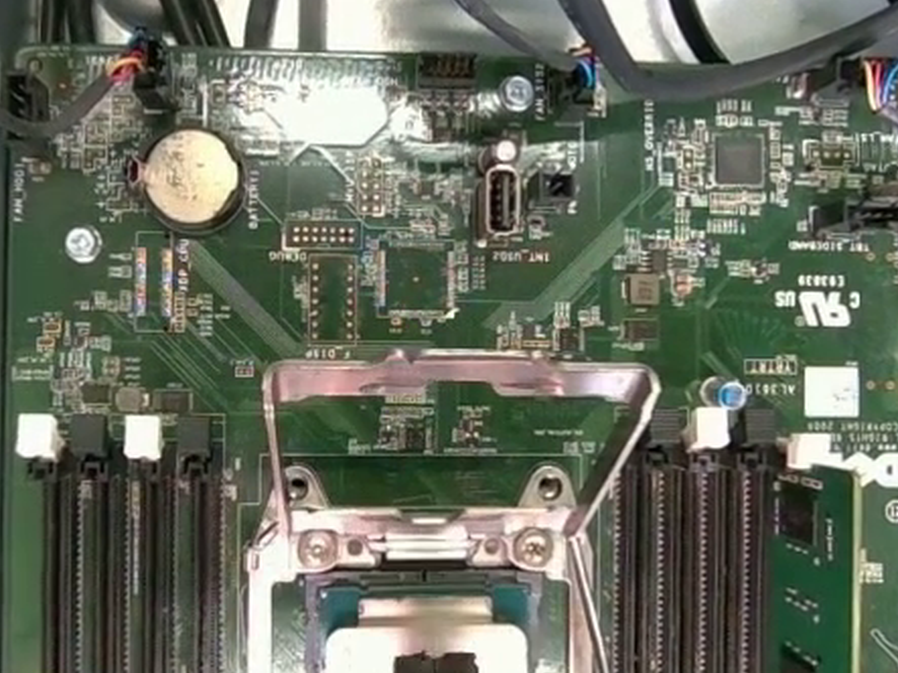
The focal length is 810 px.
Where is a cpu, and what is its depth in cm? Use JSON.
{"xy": [384, 639], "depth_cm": 16.8}
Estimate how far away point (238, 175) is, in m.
0.171
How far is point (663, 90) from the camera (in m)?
0.169
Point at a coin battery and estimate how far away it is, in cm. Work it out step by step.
Location: (191, 177)
Endpoints: (160, 136), (226, 221)
Size in the image = √((226 − 160)² + (221 − 136)²) = 108 px
Real size ≈ 2.2 cm
Distance = focal length × real size ÷ size in the image = 810 × 2.2 ÷ 108 = 16.5 cm
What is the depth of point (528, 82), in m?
0.179
